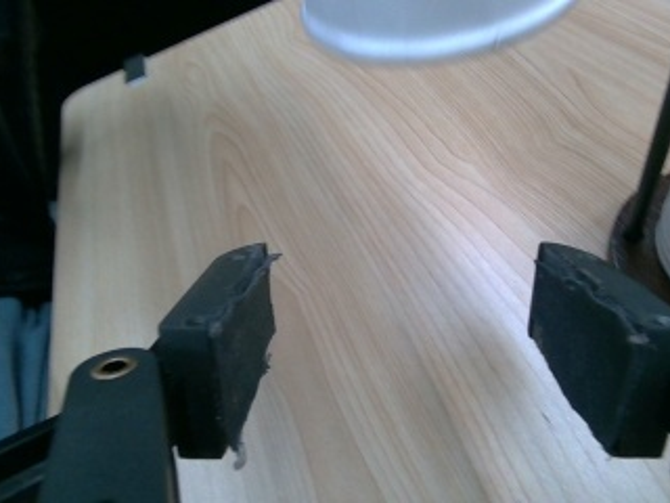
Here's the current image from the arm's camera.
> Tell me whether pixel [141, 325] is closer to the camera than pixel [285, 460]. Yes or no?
no
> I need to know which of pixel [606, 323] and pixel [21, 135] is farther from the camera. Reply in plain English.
Comparing how far pixel [606, 323] and pixel [21, 135] are from the camera, the farther is pixel [21, 135].
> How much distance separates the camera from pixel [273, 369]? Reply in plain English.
In this image, the depth of pixel [273, 369] is roughly 21.4 cm.
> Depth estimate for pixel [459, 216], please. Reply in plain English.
Pixel [459, 216] sits 23.6 cm from the camera.
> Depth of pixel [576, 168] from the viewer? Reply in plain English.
The camera depth at pixel [576, 168] is 23.2 cm.
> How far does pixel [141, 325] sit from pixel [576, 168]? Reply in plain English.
The 3D distance between pixel [576, 168] and pixel [141, 325] comes to 24.8 cm.
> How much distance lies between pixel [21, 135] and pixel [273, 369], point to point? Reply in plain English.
In the real scene, pixel [21, 135] and pixel [273, 369] are separated by 28.2 cm, point to point.
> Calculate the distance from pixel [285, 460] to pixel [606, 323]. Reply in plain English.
Taking depth into account, pixel [285, 460] and pixel [606, 323] are 15.2 cm apart.
